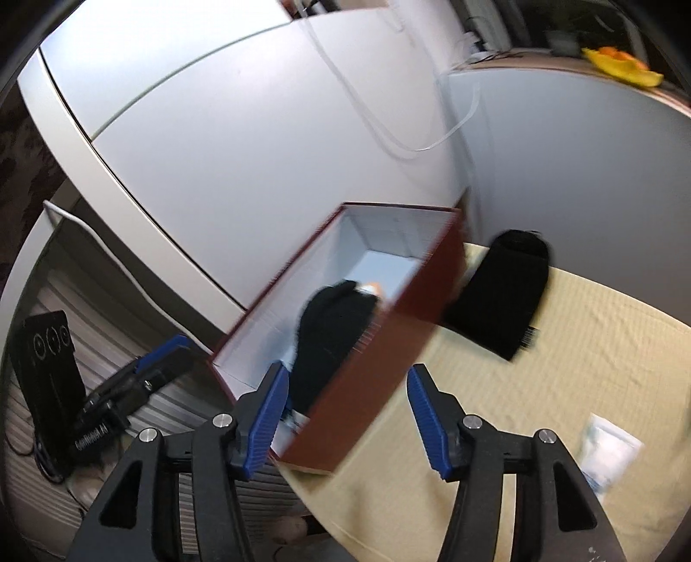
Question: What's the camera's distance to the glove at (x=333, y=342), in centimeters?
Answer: 25.7 cm

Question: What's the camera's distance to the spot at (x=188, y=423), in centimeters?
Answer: 45.2 cm

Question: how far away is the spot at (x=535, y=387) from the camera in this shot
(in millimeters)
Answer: 209 mm

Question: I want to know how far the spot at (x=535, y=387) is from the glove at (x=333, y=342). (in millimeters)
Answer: 213 mm

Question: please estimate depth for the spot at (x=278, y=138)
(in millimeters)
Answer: 286 mm

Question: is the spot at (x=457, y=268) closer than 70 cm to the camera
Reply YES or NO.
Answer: YES

